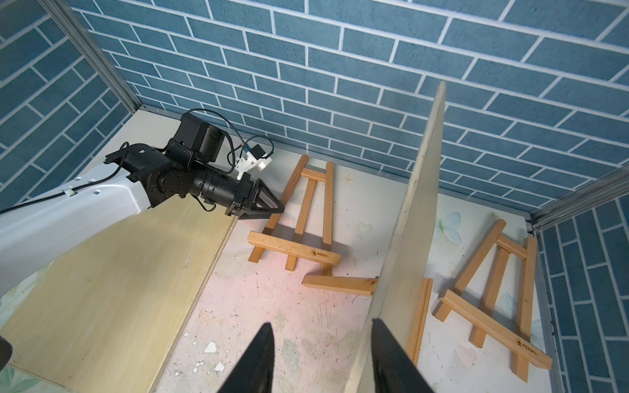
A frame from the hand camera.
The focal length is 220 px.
<question>side-to-side offset of the flat-lying easel near (295, 251) from fingertips</question>
<answer>About 0.049 m to the left.</answer>
<question>find the forward offset of the flat-lying easel near (295, 251) from the fingertips along the approach axis</question>
<answer>About 0.301 m, forward only.</answer>
